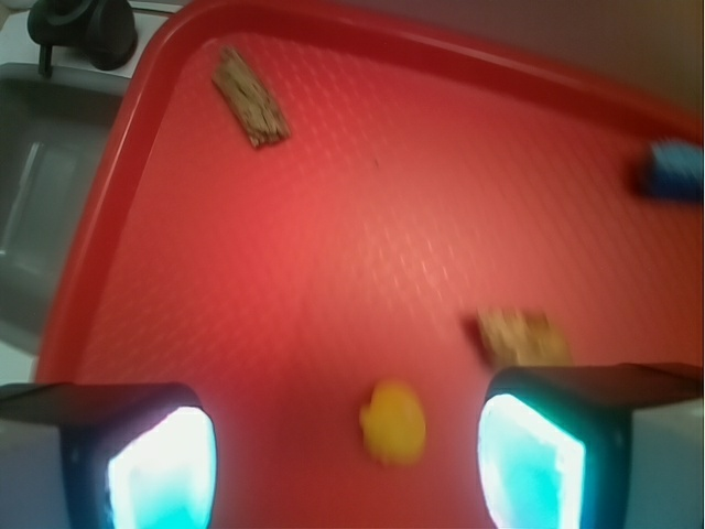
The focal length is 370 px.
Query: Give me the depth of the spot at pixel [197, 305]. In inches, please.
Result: The camera is 8.3 in from the spot at pixel [197, 305].
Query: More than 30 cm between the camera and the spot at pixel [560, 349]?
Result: No.
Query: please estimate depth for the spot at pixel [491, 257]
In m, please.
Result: It's roughly 0.209 m from the lens.
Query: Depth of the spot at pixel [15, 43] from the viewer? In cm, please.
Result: Looks like 23.2 cm.
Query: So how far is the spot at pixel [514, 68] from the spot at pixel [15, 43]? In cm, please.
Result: Straight line: 34.5 cm.
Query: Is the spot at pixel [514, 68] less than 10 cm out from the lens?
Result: No.
